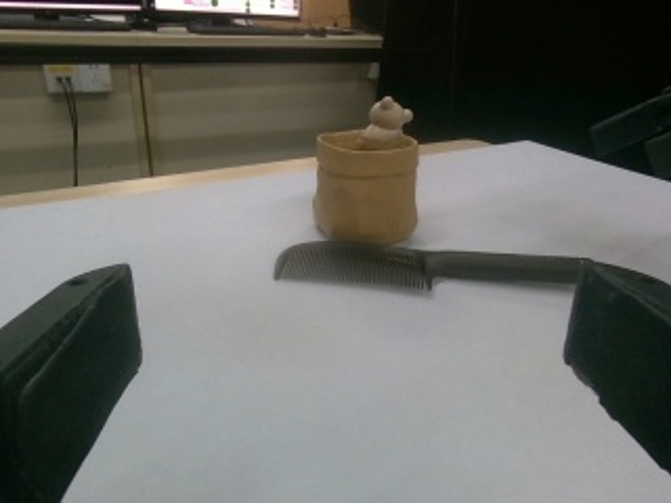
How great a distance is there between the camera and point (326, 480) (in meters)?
0.180

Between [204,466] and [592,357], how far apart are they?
15.4cm

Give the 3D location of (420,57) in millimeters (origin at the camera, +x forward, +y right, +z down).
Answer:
(1365, 249, -575)

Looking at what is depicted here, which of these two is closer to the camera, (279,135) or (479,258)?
(479,258)

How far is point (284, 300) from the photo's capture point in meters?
0.288

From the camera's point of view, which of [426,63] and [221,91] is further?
[221,91]

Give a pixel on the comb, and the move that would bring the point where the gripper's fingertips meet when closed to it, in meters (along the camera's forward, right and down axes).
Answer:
(433, 265), offset (0.213, 0.066, 0.002)

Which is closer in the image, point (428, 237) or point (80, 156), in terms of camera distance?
point (428, 237)

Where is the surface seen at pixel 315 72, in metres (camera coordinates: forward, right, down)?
(1.648, -0.075, -0.651)

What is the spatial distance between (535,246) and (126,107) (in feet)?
4.403

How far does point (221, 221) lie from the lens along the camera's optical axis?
382mm

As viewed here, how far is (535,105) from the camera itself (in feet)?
3.614

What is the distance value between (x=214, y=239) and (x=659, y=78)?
93.6cm

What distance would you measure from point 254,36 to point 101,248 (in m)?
1.298

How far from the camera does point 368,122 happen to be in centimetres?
186.2

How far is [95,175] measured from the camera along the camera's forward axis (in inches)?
54.99

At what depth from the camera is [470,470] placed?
0.628 feet

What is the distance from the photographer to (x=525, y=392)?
0.235 m

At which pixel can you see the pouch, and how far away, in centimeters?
(365, 187), 33.3 centimeters
